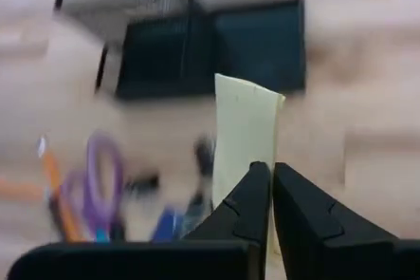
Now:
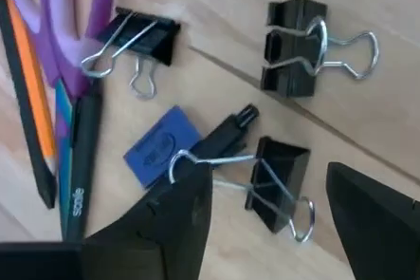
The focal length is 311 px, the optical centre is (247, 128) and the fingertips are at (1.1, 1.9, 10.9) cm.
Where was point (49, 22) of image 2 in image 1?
[90, 198]
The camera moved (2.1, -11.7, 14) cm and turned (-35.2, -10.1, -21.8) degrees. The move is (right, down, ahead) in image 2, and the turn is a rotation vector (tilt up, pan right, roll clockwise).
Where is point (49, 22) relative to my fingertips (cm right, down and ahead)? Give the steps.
Same point in image 1: (90, 198)
Lens distortion: small
With the camera's turn undone = (90, 198) rotated by (35.2, 10.1, 21.8) degrees = (164, -53)
Disparity in x = 164 - 49 = 115 px
Pixels from centre = 164 - 247 = -83 px
Depth = (focal length * move right - pixels from centre * move ahead) / disparity = (311 * 2.1 - (-83) * 14) / 115 = (653.1 - (-1162)) / 115 = 1815.1 / 115 = 15.8 cm
Right of the camera = (x - centre x) * depth / focal length = (49 - 247) * 15.8 / 311 = -10.1 cm
Down from the camera = (y - centre y) * depth / focal length = (22 - 128) * 15.8 / 311 = -5.4 cm
Offset = (right, down, depth) - fingertips = (-10.1, -5.4, 15.8) - (1.1, 1.9, 10.9) = (-11.2, -7.3, 4.9) cm
Would closing now pinch that exact spot? no
